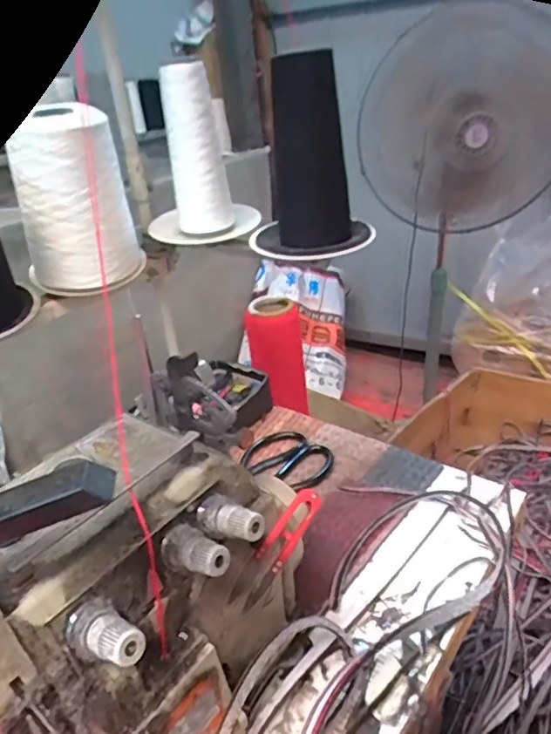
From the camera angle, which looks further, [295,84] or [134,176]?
[134,176]

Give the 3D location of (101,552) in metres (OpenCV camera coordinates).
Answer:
(-0.099, 0.105, 0.320)

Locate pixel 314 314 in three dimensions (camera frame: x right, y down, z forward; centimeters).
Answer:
(14.2, -19.3, 206.5)

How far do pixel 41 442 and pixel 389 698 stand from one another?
1.249m

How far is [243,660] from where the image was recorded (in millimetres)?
449

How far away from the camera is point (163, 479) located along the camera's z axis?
0.368 meters

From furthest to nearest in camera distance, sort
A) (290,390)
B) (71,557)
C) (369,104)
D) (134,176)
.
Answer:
(369,104), (290,390), (134,176), (71,557)

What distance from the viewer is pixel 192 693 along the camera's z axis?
0.360 m

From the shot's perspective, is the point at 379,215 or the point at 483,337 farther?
the point at 483,337

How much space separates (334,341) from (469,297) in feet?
1.779

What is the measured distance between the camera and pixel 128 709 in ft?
1.062

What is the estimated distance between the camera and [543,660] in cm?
77.1

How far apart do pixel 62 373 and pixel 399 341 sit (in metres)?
1.358

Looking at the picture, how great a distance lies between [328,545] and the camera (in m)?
0.580

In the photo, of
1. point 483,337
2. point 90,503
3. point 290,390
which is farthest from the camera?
point 483,337

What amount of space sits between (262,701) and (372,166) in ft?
3.750

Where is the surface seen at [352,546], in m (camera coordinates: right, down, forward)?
(0.077, 0.178, 0.561)

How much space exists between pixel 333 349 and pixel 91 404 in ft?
3.000

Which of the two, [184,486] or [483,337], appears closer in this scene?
[184,486]

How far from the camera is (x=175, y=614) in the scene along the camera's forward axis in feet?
1.171

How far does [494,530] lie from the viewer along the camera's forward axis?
0.571m

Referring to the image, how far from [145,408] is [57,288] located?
0.189 meters

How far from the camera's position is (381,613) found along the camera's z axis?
20.02 inches
